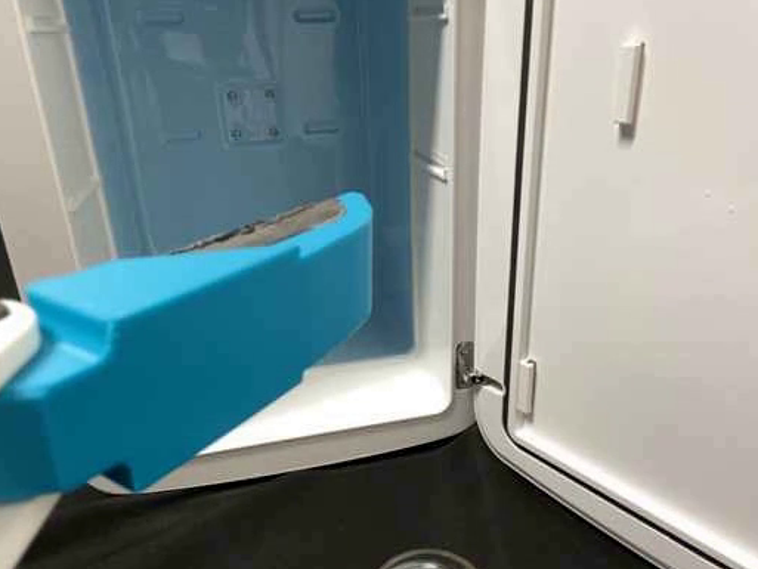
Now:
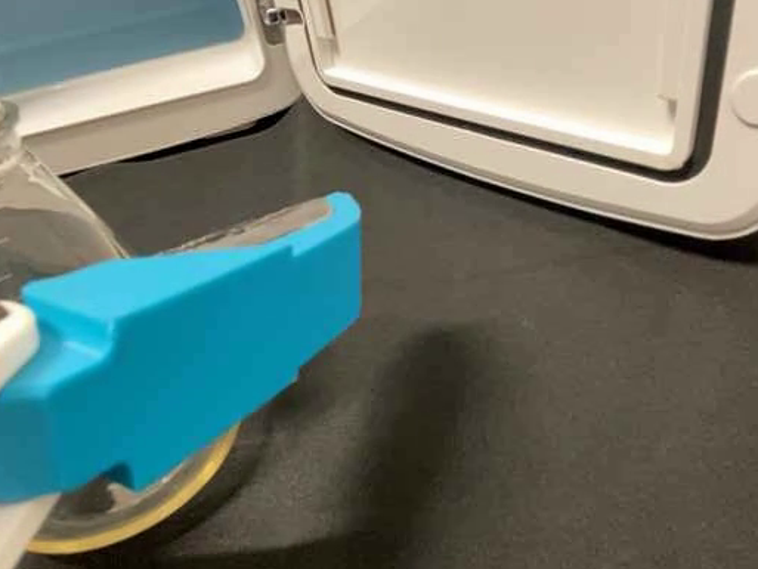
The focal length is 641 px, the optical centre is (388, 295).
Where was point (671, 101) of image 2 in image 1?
out of view
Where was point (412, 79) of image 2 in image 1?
[610, 474]
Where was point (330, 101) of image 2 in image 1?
[510, 451]
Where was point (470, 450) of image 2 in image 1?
out of view
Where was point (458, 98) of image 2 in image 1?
[658, 508]
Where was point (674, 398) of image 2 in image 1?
out of view
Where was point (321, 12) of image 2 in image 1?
[526, 396]
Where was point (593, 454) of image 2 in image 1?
out of view
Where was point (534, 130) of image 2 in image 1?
[737, 566]
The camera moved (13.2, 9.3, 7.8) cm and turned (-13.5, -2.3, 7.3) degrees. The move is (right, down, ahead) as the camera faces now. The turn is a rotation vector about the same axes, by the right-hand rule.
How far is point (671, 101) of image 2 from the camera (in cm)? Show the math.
In image 1: out of view, so can't triangulate
Depth by eye: about 19.8 cm
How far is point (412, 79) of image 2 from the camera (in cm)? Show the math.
In image 1: (610, 474)
Lens distortion: small
With the camera's turn undone = (610, 474) rotated by (13.5, 2.3, -7.3) degrees = (643, 290)
Parallax in x = 643 - 412 = 231 px
Pixels from centre = 643 - 388 = 255 px
Depth = (focal length * move right - pixels from centre * move ahead) / parallax = (641 * 13.2 - 255 * 7.8) / 231 = (8461.2 - 1989) / 231 = 6472.2 / 231 = 28.0 cm
